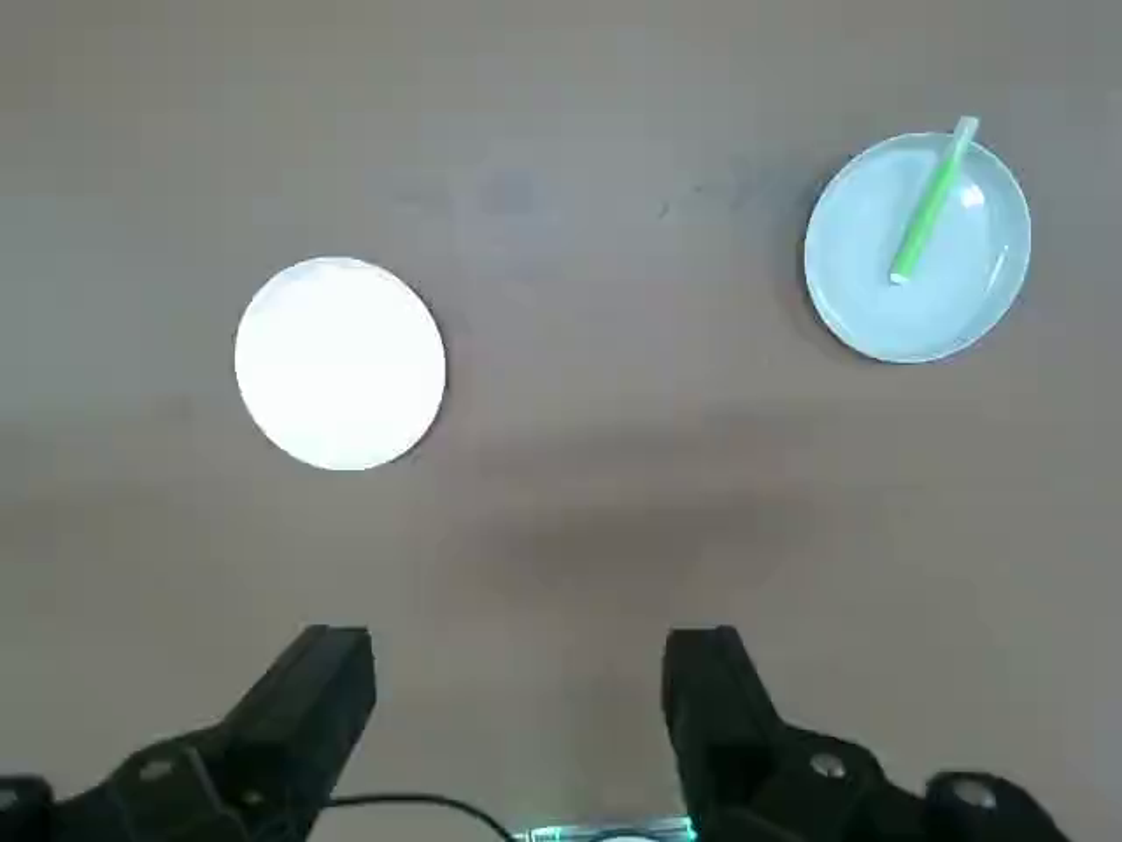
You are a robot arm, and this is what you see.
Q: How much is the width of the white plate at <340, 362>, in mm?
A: 187
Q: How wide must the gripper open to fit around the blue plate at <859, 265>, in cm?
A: 18.5
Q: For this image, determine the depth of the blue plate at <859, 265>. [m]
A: 0.570
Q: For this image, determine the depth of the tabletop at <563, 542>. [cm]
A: 62.6
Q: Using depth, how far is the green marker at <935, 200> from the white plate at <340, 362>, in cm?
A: 51.7
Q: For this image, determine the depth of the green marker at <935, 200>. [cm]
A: 54.6
